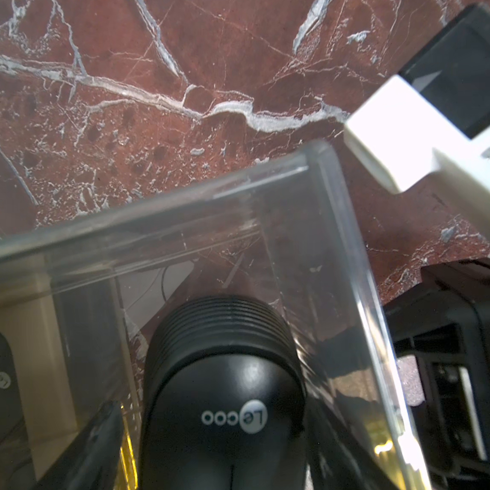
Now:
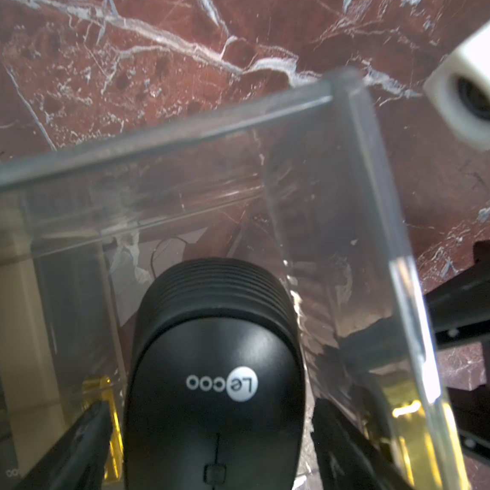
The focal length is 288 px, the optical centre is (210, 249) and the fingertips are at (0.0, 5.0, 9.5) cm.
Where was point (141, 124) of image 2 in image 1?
[112, 170]
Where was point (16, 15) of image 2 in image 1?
out of view
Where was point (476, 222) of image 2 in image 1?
[439, 242]
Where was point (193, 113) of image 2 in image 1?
[159, 158]
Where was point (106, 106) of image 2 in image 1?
[79, 157]
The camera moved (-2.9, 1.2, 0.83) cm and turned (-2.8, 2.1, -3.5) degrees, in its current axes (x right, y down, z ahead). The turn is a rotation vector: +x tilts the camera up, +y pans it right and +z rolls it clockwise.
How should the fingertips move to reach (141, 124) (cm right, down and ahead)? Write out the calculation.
Same point in image 1: (112, 170)
Lens distortion: small
With the camera's turn undone = (112, 170) rotated by (2.8, -2.1, 3.5) degrees = (104, 147)
Disparity in x = 104 - 141 = -37 px
Pixels from centre = 104 - 210 = -106 px
Depth = (focal length · move right - pixels from centre · move ahead) / disparity = (288 · (-2.9) - (-106) · 0.83) / (-37) = (-835.2 - (-87.98)) / (-37) = -747.22 / (-37) = 20.2 cm
Right of the camera ≈ -4.9 cm
Down from the camera ≈ -8.2 cm
From the fingertips = (right, down, depth) - fingertips = (-4.9, -8.2, 20.2) - (0.0, 5.0, 9.5) = (-4.9, -13.2, 10.7) cm
If I closed now, would that point be between the fingertips? no
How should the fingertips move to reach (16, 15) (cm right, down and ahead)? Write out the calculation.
Same point in image 1: out of view, so can't triangulate
Depth by eye ≈ 20.1 cm
Right of the camera ≈ -13.6 cm
Down from the camera ≈ -15.4 cm
From the fingertips = (right, down, depth) - fingertips = (-13.6, -15.4, 20.1) - (0.0, 5.0, 9.5) = (-13.6, -20.4, 10.6) cm
If I closed now, would that point be between the fingertips? no
